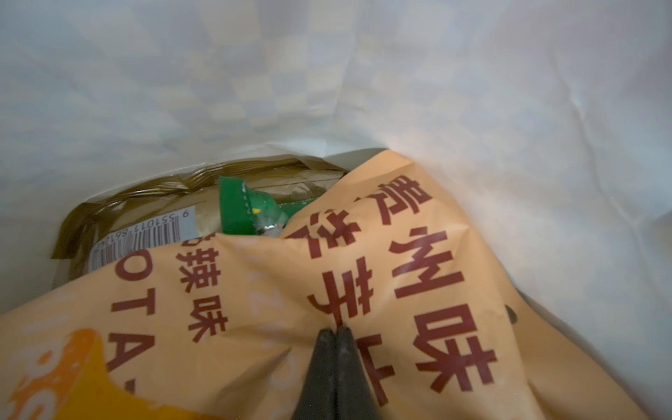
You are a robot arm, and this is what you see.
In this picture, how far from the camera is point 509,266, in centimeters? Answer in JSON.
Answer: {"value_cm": 10.2}
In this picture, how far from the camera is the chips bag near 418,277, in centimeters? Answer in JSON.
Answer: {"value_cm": 9.2}
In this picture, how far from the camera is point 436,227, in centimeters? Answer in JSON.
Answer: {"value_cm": 9.6}
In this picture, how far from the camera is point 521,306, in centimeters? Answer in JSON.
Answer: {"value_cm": 9.8}
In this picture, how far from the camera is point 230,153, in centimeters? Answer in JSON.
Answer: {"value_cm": 13.5}
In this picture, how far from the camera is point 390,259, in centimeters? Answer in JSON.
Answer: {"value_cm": 9.2}
